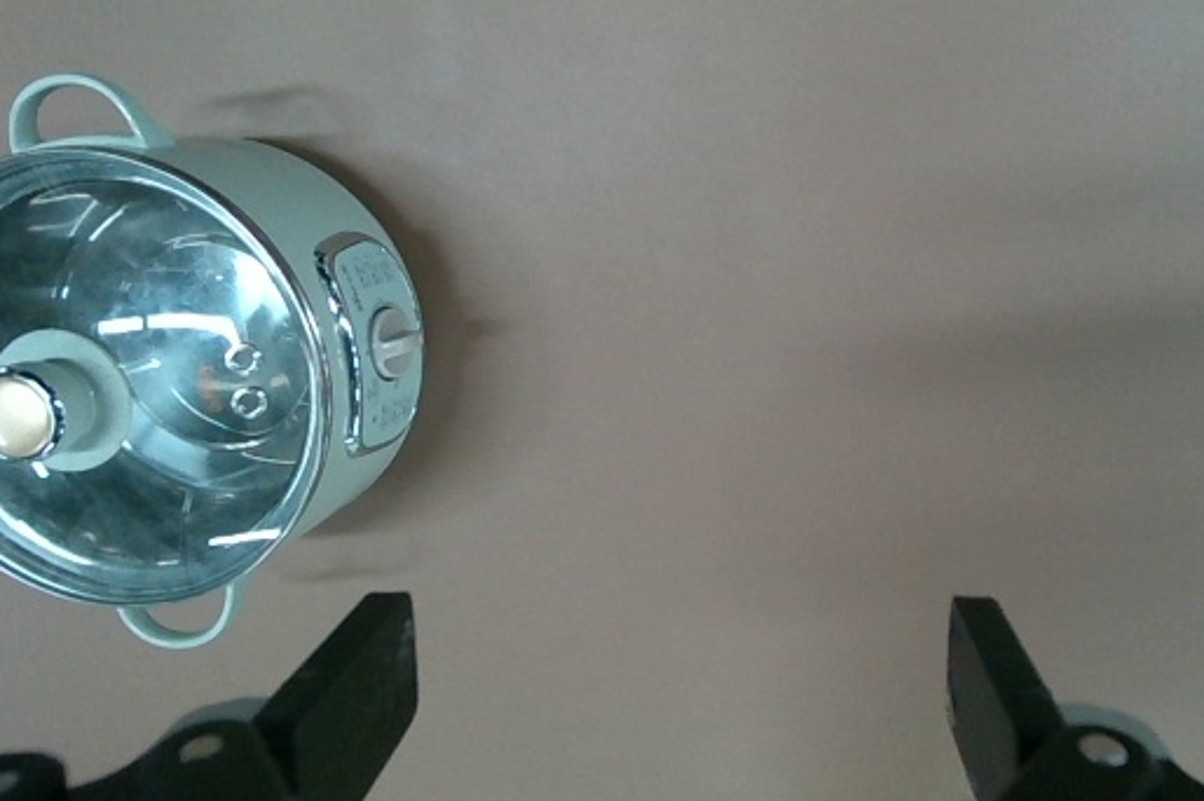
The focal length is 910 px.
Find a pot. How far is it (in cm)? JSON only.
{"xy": [202, 326], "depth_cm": 51.3}
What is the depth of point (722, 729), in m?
0.62
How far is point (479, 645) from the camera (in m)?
0.62
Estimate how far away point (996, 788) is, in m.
0.12
